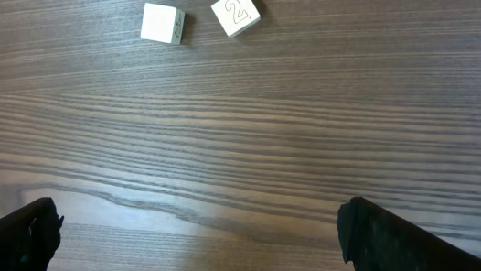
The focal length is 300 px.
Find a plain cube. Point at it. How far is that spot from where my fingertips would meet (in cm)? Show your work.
Where the fingertips would meet: at (201, 213), depth ~ 9.5 cm
Plain cube: at (234, 8), depth ~ 24.1 cm
Ahead = object depth - fingertip depth = 24.1 - 9.5 = 14.6 cm
Right of the fingertips ~ 2.6 cm
Down from the fingertips ~ -11.5 cm
Straight-line distance = sqrt(ahead**2 + right**2 + down**2) = sqrt(14.6**2 + 2.6**2 + (-11.5)**2) = 18.8 cm
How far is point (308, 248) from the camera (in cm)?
29.2
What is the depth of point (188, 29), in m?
0.281
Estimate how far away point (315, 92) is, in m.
0.267
